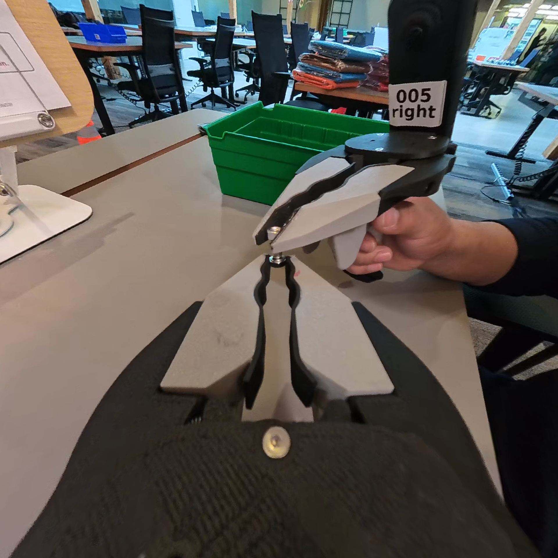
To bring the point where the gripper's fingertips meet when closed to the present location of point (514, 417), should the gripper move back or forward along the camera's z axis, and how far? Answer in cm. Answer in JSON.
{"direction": "forward", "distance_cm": 11.7}

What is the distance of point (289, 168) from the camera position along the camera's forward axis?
0.333 m

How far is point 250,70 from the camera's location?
3928 mm

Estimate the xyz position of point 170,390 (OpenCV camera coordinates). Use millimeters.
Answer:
(-29, 30, 64)

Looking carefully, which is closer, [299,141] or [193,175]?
[193,175]

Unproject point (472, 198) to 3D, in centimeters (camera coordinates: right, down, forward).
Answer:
(181.9, -75.9, 219.5)

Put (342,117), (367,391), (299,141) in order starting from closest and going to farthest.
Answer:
1. (367,391)
2. (342,117)
3. (299,141)

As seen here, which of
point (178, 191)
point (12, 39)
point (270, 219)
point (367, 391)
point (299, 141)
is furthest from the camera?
point (299, 141)

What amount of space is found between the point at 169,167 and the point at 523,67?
6.455 meters

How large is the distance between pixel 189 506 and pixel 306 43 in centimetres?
343.8

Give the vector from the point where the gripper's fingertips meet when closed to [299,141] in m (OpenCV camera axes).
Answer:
(0.043, -0.270, 0.331)

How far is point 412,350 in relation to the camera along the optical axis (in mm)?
230

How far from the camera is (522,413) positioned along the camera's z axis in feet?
0.872

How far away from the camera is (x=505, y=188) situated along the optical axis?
2239 millimetres

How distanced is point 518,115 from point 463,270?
700.2cm

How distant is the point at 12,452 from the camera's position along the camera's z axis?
0.157 meters

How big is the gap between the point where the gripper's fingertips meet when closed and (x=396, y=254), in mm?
145

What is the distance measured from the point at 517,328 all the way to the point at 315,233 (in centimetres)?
41.2

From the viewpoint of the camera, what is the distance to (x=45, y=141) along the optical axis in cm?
241.3

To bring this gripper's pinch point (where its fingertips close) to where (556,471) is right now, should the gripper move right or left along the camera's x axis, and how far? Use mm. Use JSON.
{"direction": "right", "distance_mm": 251}

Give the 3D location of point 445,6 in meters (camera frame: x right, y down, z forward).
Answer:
(0.089, -0.145, 0.124)

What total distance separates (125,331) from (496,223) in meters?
0.410

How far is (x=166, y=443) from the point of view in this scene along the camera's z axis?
0.162ft

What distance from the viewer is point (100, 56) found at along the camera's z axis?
79.93 inches

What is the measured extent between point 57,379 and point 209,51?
5.127 m

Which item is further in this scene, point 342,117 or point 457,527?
point 342,117
